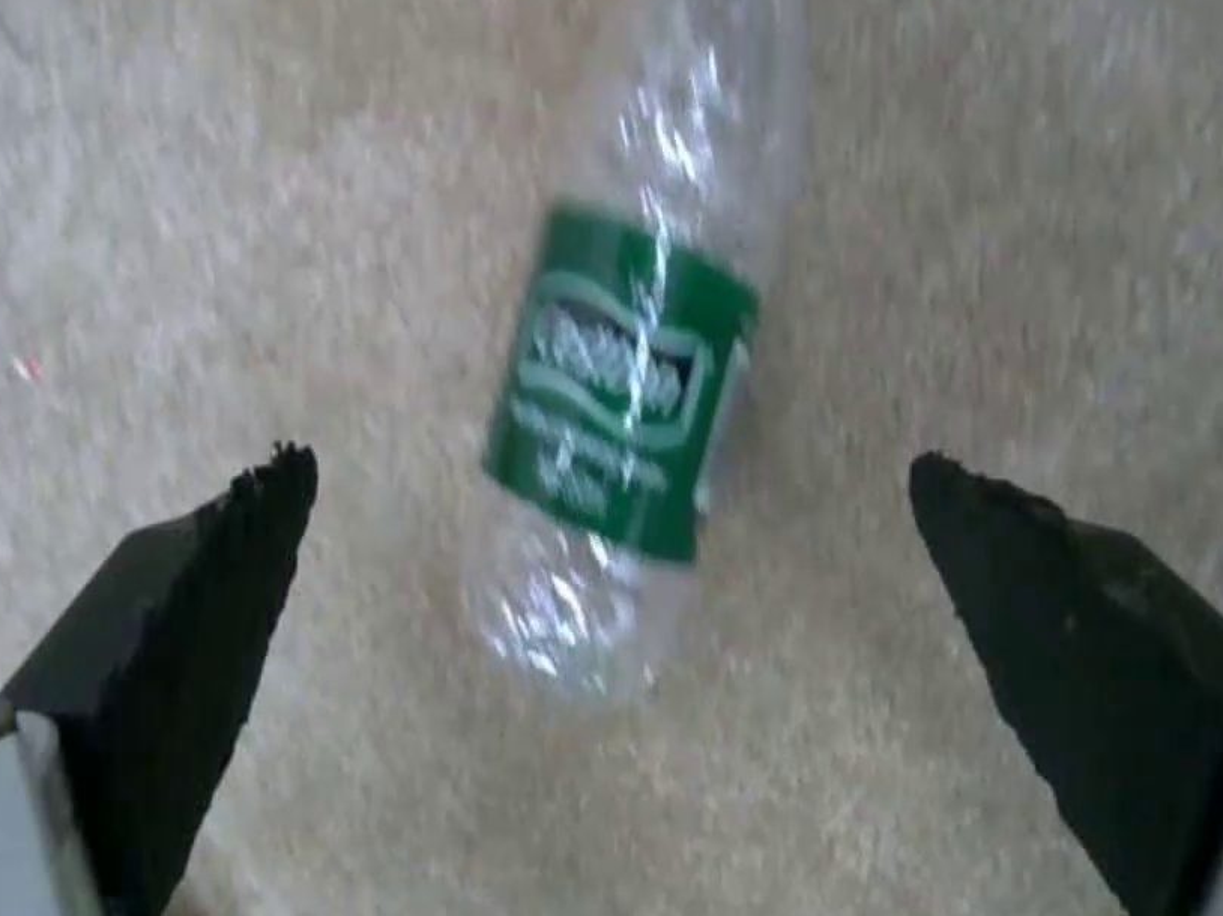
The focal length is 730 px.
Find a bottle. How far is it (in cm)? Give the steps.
Position in the image: (622, 386)
Edge pixels: (532, 275), (751, 334)
Apparent size = √((751 − 532)² + (334 − 275)²) = 227 px
Physical size ≈ 5.5 cm
Distance from the camera = focal length × physical size ÷ apparent size = 730 × 5.5 ÷ 227 = 17.7 cm
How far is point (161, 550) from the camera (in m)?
0.091
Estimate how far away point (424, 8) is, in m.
0.254
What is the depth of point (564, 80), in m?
0.237
